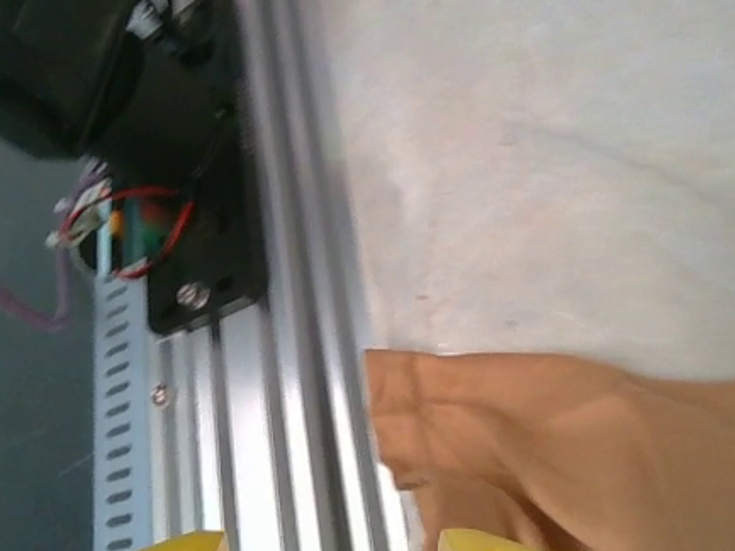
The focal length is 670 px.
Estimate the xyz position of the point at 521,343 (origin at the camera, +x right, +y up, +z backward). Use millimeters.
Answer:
(52, -23, -229)

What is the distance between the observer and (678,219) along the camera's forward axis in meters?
0.22

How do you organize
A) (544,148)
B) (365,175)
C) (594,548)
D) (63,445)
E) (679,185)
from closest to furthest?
(594,548) → (679,185) → (544,148) → (365,175) → (63,445)

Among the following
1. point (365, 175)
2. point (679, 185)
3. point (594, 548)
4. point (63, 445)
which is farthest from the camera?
point (63, 445)

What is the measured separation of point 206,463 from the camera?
0.28 meters

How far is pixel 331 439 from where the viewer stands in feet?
0.84

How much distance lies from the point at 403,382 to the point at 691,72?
0.14m

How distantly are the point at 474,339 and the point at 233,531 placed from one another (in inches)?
4.96

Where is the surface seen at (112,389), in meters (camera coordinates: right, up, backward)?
(-0.130, -0.058, -0.329)

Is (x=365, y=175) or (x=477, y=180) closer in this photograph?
(x=477, y=180)

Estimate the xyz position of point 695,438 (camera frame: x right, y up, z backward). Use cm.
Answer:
(9.3, -4.7, -19.3)

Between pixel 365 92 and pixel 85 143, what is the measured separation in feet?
0.40

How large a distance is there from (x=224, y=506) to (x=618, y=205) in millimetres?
190

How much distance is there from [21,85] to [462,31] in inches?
6.87

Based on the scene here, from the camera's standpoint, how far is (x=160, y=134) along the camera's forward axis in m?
0.29

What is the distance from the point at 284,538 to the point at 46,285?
0.765 ft

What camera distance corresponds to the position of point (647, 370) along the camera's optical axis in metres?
0.21

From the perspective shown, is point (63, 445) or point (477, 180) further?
point (63, 445)

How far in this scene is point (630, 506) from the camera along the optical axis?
0.626 feet

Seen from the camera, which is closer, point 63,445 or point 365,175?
point 365,175

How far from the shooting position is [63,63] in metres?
0.24

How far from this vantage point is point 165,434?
299 mm

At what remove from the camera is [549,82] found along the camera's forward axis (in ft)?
0.84
